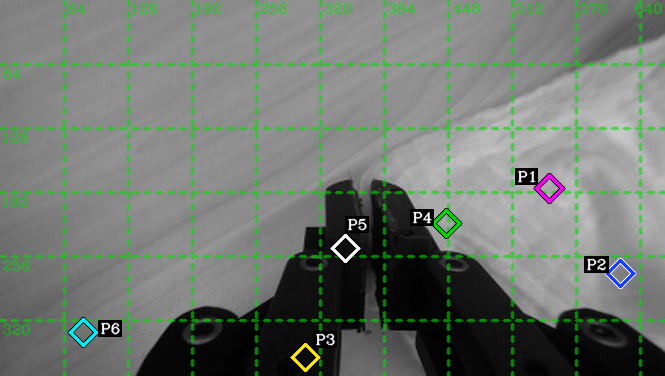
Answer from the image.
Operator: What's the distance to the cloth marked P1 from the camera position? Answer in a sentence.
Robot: Along the camera's viewing axis, the cloth marked P1 is 159 mm out.
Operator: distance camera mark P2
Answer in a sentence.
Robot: Looking through the camera, mark P2 is about 144 mm away.
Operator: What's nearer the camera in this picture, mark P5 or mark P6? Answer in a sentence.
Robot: Measured from the camera, the closer of mark P5 and mark P6 is mark P5.
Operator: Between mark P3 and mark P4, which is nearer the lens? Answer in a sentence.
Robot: Weighing mark P4 against mark P3 for camera distance, the nearer is mark P3.
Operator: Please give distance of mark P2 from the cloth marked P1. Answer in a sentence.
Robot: In the real scene, mark P2 and the cloth marked P1 are separated by 44 mm, point to point.
